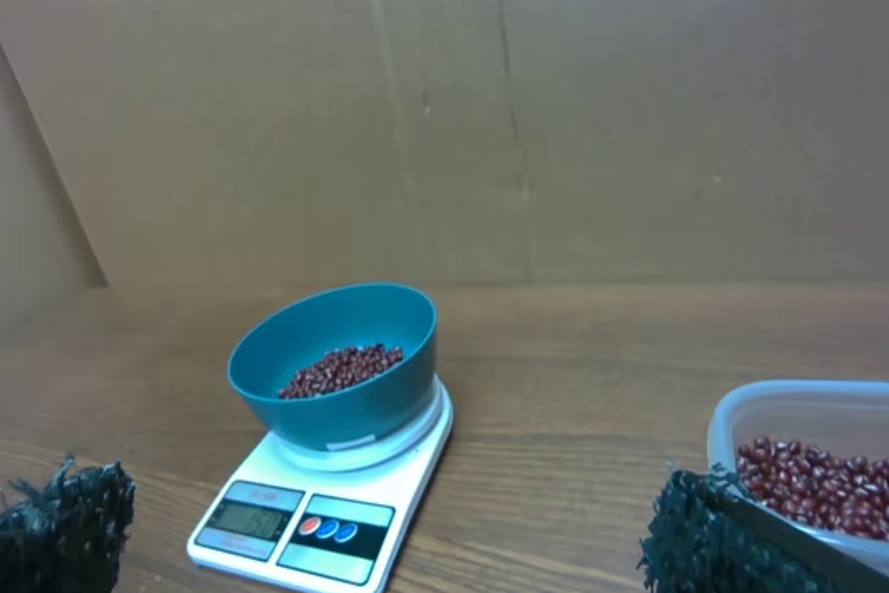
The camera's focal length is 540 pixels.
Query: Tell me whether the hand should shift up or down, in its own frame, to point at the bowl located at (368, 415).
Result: down
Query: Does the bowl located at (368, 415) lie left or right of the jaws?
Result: left
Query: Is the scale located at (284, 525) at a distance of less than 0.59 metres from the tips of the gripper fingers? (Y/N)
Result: Y
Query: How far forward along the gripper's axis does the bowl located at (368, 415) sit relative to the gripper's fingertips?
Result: 0.234 metres
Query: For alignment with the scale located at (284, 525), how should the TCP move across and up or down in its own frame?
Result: left: 0.080 metres / down: 0.227 metres
